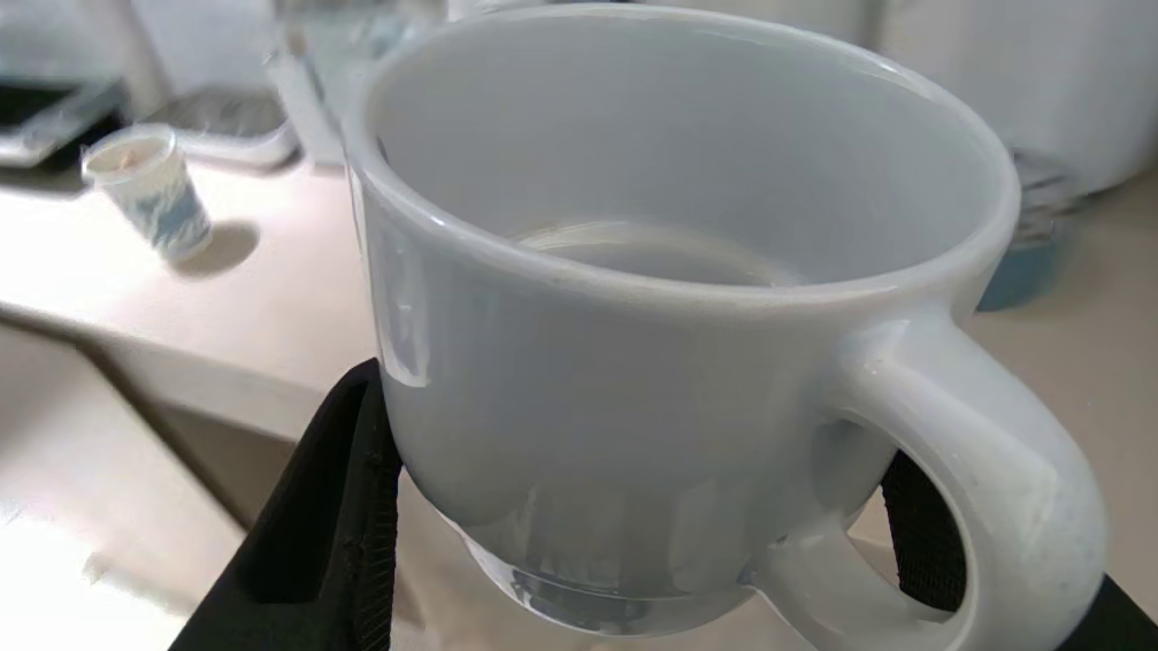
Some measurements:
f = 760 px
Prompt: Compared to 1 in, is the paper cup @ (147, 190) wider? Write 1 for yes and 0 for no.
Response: 1

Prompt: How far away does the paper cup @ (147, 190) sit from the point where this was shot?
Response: ~23.5 in.

